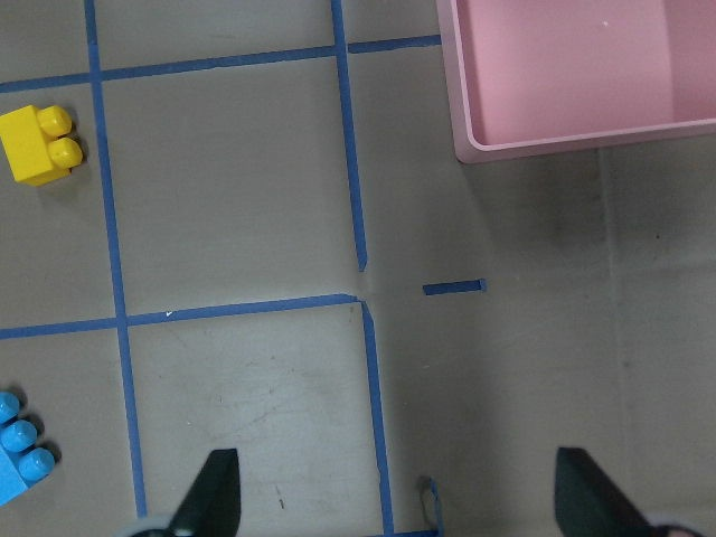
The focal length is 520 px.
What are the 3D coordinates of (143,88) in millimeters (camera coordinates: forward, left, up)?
(504, 211, 177)

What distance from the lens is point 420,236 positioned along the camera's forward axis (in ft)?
1.647

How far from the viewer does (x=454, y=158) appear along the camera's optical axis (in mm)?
500

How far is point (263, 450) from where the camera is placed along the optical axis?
19.99 inches

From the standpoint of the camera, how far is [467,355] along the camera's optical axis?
0.503 m

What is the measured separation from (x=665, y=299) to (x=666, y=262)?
0.117 ft

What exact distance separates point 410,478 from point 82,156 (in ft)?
1.453

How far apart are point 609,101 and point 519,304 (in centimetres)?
21.3

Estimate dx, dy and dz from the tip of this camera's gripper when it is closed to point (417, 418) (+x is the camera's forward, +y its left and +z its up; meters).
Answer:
(0.344, -0.043, -0.087)

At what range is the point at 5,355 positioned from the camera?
510 mm

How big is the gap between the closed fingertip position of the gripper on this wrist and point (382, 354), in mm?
345

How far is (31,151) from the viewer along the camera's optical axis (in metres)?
0.476

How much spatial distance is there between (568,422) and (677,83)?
34.1 centimetres

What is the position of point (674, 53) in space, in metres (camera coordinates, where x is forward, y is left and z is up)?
(0.493, -0.299, 0.208)

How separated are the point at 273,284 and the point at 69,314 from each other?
0.665ft

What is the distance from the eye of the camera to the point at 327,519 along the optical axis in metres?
0.508

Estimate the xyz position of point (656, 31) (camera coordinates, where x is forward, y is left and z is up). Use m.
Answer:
(0.493, -0.282, 0.228)

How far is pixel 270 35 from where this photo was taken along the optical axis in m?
0.501

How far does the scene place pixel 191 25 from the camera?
502 millimetres

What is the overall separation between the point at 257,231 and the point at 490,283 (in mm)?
231

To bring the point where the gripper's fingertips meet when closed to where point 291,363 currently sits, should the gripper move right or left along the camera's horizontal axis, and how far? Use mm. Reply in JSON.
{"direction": "left", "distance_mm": 80}

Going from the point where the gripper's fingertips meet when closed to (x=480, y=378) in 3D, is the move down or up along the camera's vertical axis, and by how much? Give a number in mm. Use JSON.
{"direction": "down", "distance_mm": 47}
